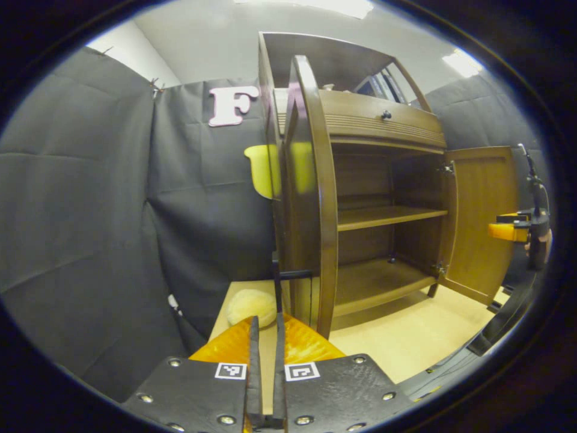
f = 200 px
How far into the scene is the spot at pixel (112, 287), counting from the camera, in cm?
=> 48.6 cm
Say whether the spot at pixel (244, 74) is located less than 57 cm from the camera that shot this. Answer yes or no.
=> no
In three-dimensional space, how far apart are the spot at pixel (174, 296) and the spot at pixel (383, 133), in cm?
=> 131.5 cm
